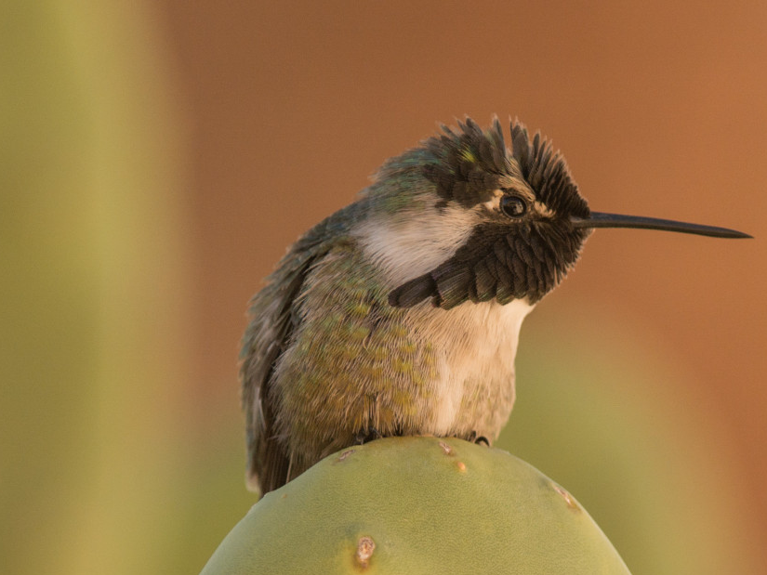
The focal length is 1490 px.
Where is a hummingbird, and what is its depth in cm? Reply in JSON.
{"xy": [416, 301], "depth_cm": 14.7}
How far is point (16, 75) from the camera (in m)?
0.164
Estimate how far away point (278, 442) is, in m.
0.158
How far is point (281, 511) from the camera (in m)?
0.119
